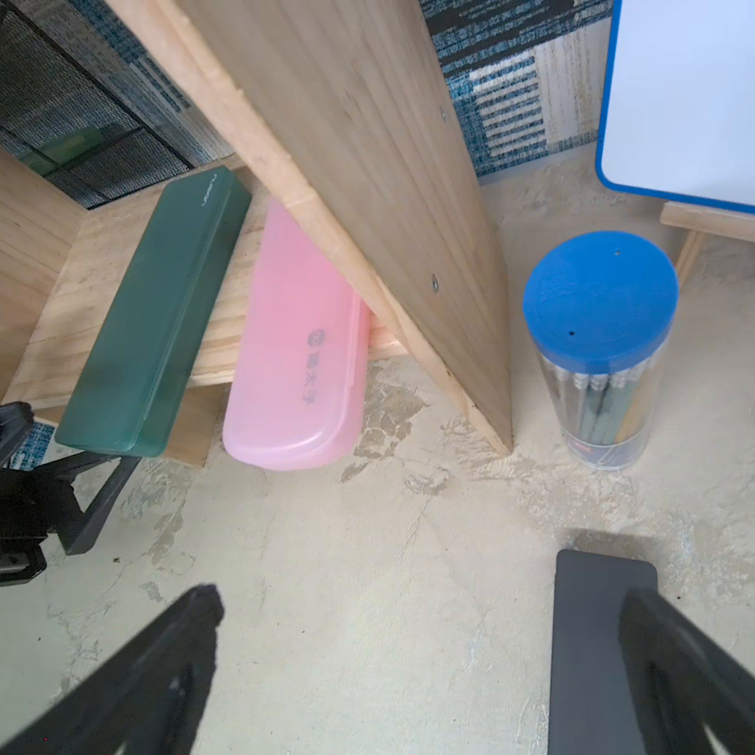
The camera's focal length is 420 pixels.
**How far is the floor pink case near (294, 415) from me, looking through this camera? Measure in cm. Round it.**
It's roughly 21 centimeters from the lens.

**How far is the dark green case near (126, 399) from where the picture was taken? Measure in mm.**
The dark green case near (126, 399) sits about 258 millimeters away.

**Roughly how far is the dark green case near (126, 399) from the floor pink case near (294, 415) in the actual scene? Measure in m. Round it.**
Estimated: 0.13 meters.

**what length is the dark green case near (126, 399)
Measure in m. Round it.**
around 0.20 meters

